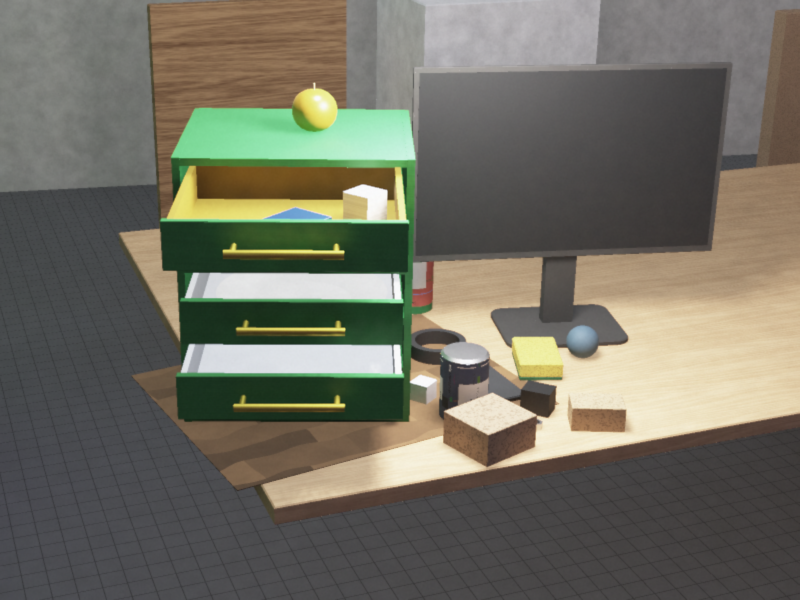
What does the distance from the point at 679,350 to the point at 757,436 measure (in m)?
1.329

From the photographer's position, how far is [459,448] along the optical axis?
6.230 feet

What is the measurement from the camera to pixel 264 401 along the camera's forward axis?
1772 millimetres

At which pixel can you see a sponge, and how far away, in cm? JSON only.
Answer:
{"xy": [537, 359], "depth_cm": 213.2}

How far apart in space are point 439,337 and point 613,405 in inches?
15.63

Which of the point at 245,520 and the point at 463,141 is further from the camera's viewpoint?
the point at 245,520

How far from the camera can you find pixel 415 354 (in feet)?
7.179

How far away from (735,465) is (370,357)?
165.1 cm

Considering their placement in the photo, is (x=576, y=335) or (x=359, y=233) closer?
(x=359, y=233)

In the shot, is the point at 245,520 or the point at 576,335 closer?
the point at 576,335

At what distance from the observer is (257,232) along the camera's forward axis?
1.615 meters

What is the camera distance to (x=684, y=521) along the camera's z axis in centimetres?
306.4

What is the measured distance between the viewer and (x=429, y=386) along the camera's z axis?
2036mm

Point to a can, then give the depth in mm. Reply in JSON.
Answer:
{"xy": [462, 374], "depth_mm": 1939}

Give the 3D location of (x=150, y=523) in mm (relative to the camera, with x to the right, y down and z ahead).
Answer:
(-577, 517, 3016)

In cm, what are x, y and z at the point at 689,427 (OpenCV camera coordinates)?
(44.1, 19.4, 198.7)

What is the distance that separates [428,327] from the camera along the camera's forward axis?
2325 mm

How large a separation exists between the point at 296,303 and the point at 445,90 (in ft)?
1.740

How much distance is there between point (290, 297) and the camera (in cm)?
196.8
